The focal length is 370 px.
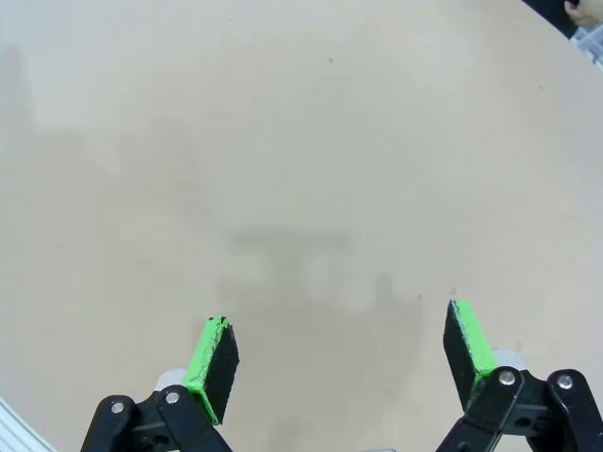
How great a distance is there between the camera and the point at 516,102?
286 mm

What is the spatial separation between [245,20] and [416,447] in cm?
37.1

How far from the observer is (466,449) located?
0.064 metres

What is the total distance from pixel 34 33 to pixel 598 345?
0.626 metres

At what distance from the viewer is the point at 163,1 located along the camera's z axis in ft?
0.883

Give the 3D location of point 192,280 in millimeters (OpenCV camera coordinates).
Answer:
(-76, 38, 250)

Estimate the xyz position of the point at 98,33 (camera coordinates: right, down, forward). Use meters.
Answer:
(-0.177, -0.170, 0.261)

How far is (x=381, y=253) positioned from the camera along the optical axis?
262mm

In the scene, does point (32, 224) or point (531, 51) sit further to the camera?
point (531, 51)

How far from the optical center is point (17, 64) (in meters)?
0.252

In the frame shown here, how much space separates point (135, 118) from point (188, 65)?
0.191 ft

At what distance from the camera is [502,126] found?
0.925 ft

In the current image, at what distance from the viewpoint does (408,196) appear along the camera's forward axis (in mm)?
268

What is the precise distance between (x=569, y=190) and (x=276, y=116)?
271 millimetres

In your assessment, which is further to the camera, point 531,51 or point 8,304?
point 531,51

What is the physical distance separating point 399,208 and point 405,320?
0.271 ft

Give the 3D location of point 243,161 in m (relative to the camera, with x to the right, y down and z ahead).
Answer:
(-0.042, -0.046, 0.261)

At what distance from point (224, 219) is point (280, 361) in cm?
10.7

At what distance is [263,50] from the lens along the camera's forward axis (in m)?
0.271

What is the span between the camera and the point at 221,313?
24.9 centimetres
